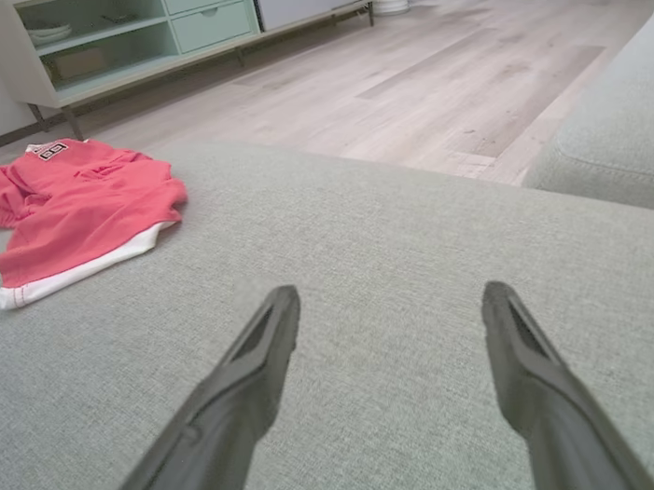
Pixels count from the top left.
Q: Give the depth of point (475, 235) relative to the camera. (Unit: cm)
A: 30.3 cm
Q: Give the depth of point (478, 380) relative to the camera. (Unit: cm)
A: 20.3 cm
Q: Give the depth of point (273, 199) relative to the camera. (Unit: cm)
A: 40.3 cm
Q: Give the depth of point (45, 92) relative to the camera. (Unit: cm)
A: 176.1 cm
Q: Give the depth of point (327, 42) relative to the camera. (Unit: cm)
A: 270.2 cm
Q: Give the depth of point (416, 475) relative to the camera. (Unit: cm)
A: 17.5 cm
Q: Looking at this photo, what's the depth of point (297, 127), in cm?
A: 163.4 cm
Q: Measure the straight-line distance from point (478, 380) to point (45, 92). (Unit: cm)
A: 198.0 cm
